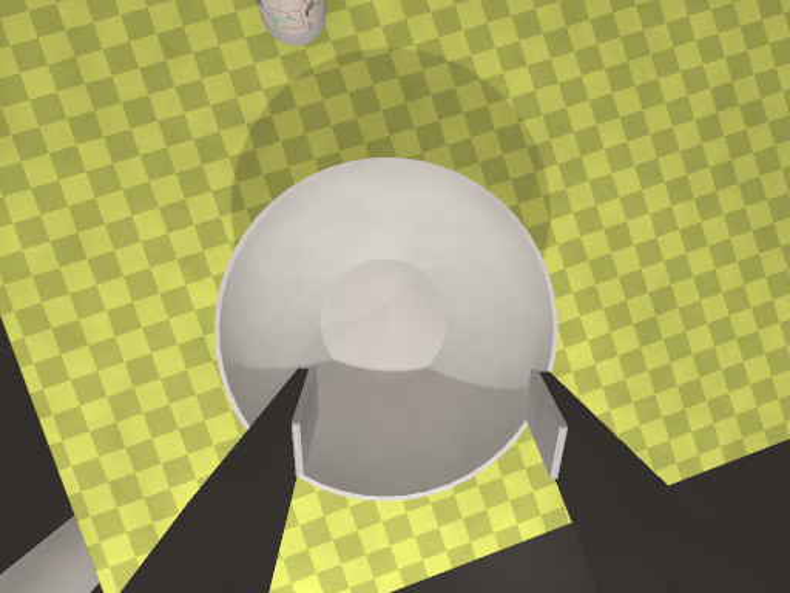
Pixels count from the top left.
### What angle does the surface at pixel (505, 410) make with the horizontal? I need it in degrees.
65°.

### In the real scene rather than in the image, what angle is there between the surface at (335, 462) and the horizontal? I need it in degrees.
63°.

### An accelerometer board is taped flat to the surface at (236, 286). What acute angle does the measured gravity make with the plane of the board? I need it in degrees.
17°.

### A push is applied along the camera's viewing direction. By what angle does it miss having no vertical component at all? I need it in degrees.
85°.

